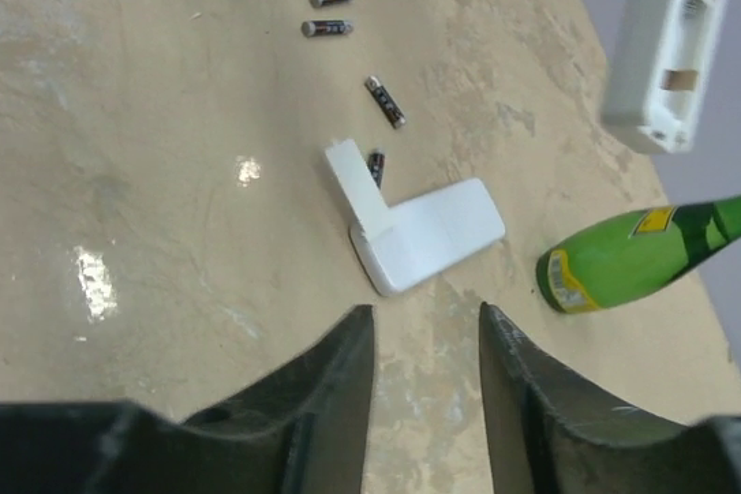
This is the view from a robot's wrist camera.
Along the direction of approach, how far does the green bottle at (633,253) lie ahead of the tips?

around 0.165m

left or right for the green bottle at (633,253)

right

